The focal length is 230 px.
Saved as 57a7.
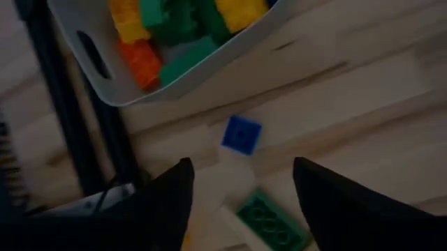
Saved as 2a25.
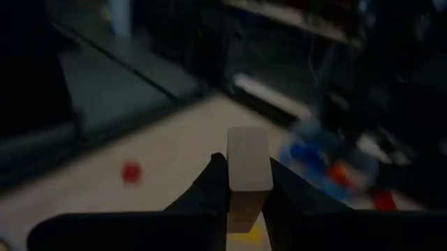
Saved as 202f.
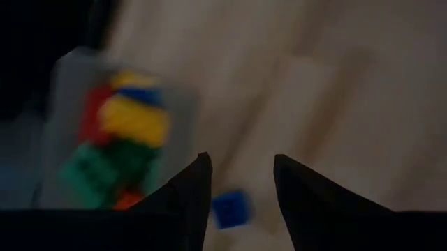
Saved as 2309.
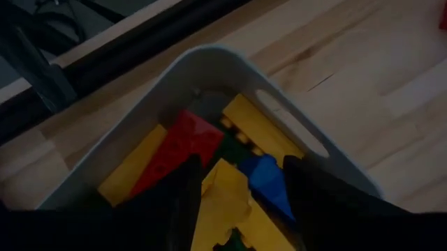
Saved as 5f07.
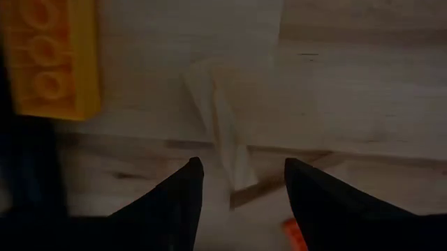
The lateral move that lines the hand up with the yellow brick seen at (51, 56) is 9.3 centimetres to the left.
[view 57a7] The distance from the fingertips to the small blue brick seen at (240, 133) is 11.5 centimetres.
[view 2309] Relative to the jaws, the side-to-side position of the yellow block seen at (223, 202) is 1.1 centimetres to the left.
